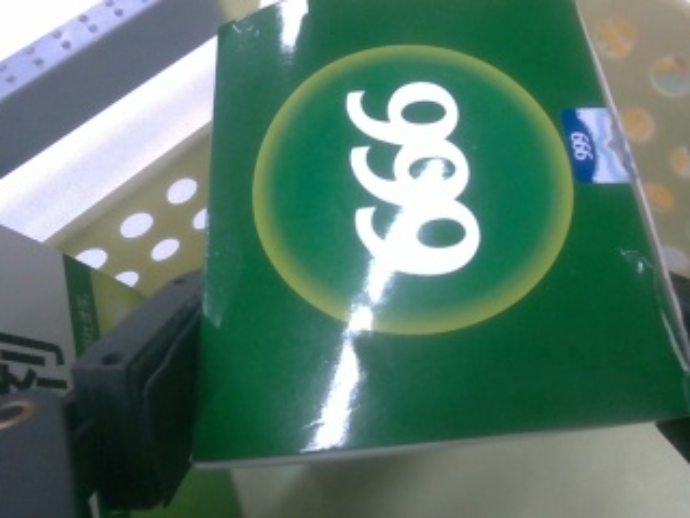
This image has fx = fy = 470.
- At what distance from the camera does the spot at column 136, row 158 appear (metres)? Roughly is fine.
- It's about 0.19 m away.
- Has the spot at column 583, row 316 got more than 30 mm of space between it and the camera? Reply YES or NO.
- YES
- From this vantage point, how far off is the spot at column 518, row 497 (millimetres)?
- Somewhere near 125 mm.
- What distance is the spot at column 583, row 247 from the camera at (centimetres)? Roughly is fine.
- Maybe 6 cm.
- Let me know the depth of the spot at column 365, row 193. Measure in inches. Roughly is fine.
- Its depth is about 3 in.
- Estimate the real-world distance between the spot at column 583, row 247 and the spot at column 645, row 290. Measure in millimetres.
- About 10 mm apart.
